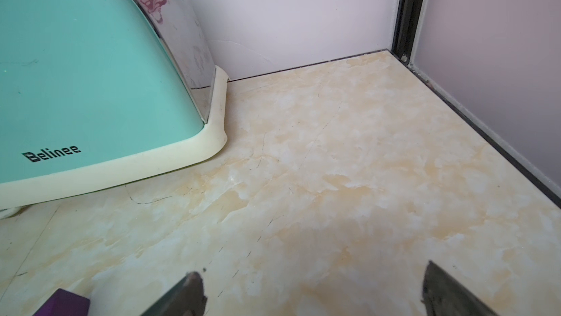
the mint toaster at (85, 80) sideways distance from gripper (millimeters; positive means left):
+188
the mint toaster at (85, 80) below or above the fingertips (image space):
above
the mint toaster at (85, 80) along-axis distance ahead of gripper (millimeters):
125
